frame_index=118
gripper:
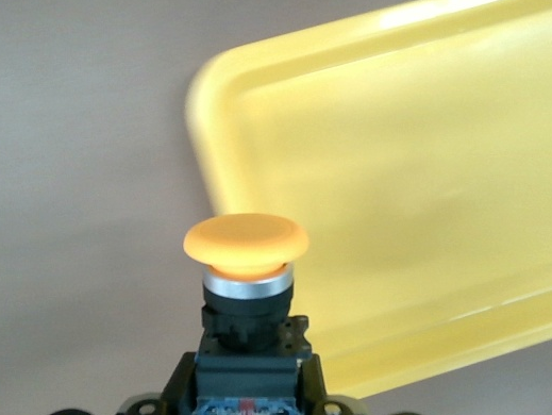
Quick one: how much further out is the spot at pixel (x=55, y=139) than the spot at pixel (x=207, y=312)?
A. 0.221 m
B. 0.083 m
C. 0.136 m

C.

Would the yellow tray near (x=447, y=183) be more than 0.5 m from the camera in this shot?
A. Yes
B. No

B.

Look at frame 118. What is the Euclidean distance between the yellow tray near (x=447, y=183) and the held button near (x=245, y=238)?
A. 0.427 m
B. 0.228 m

B.

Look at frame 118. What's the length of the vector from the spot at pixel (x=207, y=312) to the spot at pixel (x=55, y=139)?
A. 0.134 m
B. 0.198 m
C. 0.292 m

B.

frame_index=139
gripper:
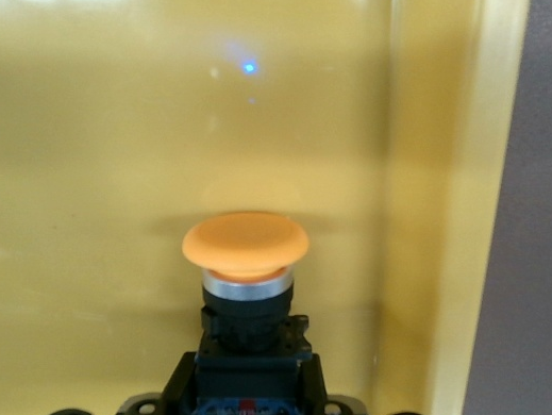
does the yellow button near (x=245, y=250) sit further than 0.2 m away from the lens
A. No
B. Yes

A.

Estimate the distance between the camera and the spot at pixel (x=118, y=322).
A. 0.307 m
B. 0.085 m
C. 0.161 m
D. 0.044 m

C.

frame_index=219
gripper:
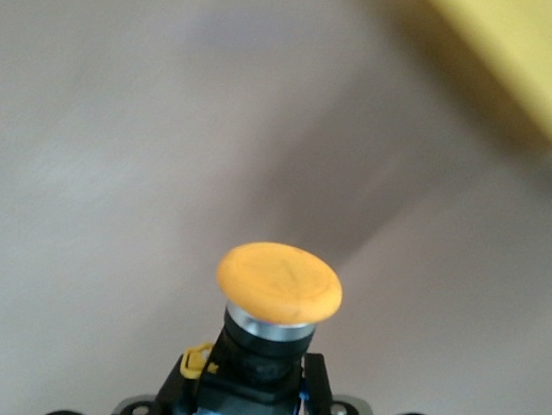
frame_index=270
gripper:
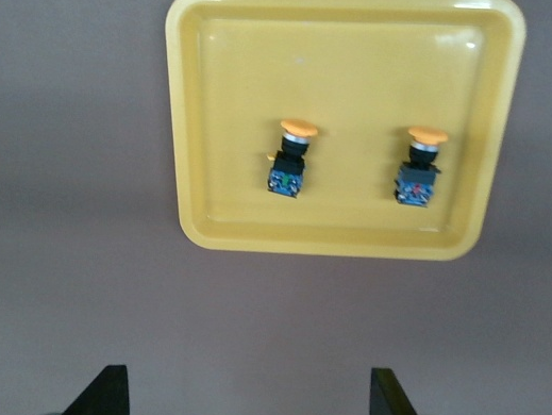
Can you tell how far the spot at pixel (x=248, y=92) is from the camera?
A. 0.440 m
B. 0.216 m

A.

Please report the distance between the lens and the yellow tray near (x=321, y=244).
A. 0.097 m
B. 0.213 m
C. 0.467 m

C.

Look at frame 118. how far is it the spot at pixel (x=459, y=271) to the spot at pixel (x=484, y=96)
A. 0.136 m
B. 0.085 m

A.

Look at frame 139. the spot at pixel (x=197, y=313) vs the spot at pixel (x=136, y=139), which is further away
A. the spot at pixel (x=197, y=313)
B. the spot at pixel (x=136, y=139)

A.

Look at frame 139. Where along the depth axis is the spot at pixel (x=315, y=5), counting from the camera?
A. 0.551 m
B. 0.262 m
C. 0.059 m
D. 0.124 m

D.

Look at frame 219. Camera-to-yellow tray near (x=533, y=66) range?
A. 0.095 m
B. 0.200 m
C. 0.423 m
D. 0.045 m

B.

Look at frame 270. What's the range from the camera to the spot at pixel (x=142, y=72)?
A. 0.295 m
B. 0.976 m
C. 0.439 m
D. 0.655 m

C.

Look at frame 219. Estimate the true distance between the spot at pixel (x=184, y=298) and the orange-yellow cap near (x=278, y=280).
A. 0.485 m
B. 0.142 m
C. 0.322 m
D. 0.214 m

B.

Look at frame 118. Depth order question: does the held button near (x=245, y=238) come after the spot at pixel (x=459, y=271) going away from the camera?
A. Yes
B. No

B.

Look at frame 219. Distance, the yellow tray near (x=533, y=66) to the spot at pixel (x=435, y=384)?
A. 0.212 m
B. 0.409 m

A.

